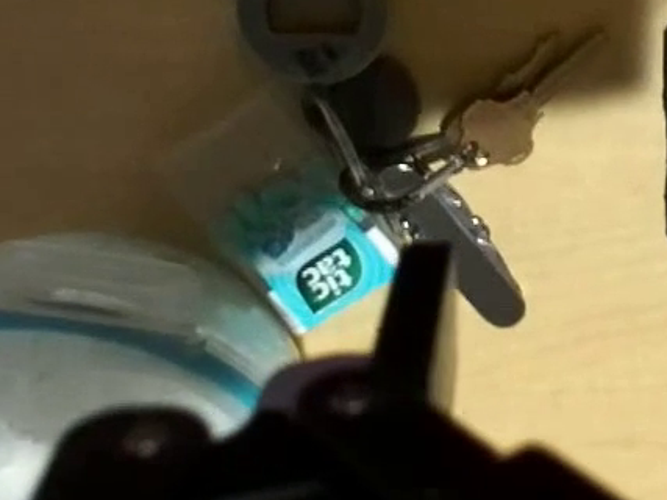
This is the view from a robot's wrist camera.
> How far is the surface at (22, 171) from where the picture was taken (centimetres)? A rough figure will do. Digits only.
38
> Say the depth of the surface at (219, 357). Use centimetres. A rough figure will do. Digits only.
33
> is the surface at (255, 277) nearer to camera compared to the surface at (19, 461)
no
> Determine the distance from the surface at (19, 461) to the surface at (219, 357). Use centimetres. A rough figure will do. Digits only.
6
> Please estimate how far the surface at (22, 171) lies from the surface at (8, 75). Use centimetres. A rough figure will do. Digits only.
3
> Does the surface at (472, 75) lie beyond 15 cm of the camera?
yes
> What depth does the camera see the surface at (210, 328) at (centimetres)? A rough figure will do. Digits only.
35
